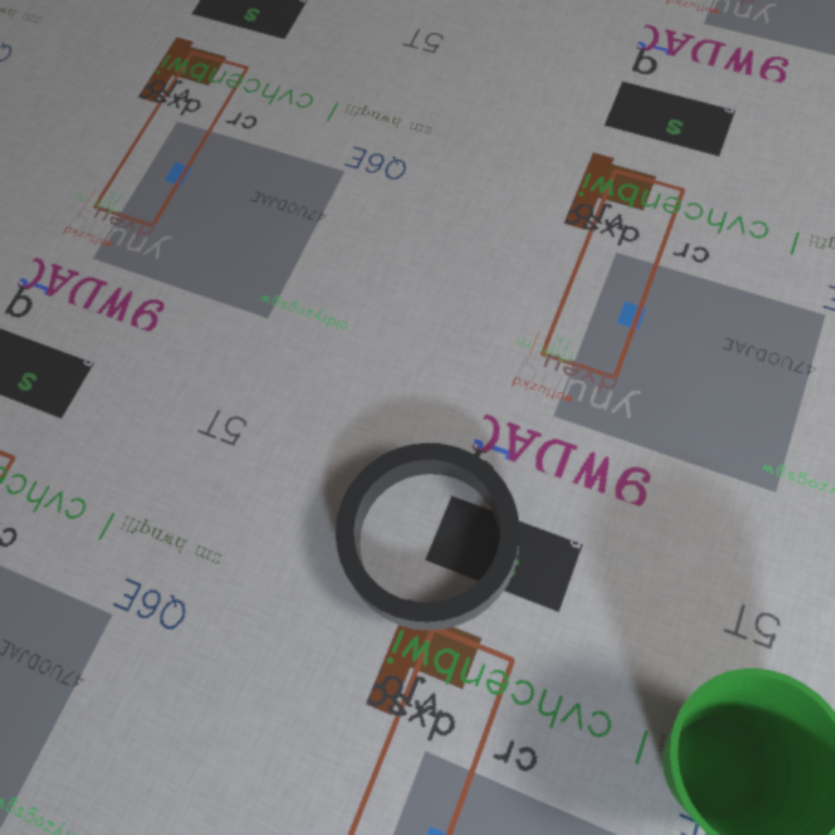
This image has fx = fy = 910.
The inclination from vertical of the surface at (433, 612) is 90°.
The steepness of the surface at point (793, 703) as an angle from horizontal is 82°.
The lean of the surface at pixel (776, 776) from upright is 8°.
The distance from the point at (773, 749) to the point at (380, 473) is 232 mm.
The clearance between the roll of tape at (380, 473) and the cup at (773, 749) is 102 mm.
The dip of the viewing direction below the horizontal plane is 67°.
